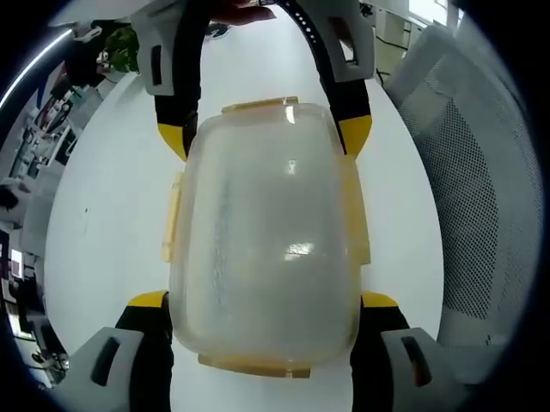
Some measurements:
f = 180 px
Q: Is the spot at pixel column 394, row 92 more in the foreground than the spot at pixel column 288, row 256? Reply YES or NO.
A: NO.
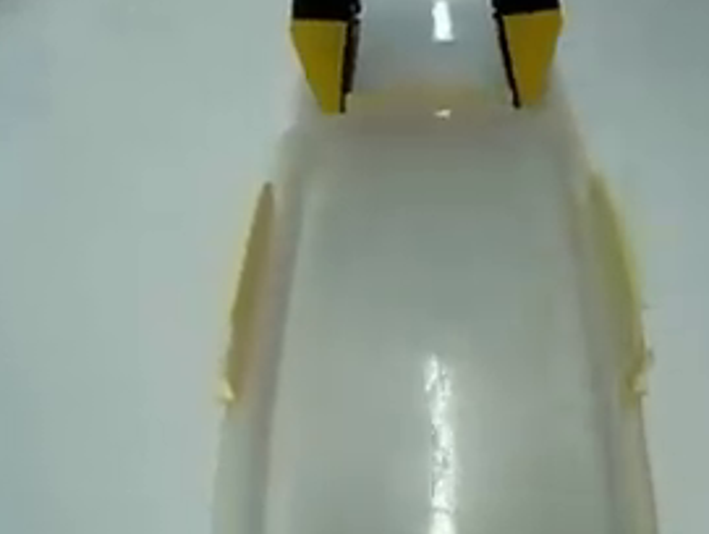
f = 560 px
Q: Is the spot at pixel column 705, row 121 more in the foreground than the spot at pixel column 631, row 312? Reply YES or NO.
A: NO.
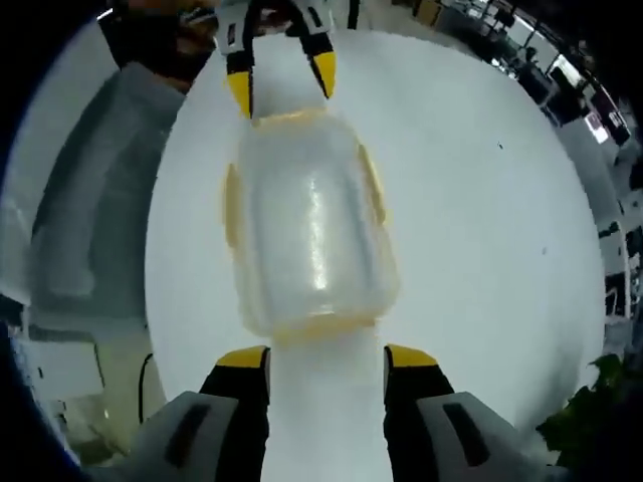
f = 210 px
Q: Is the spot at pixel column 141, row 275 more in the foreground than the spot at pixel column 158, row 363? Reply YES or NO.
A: NO.
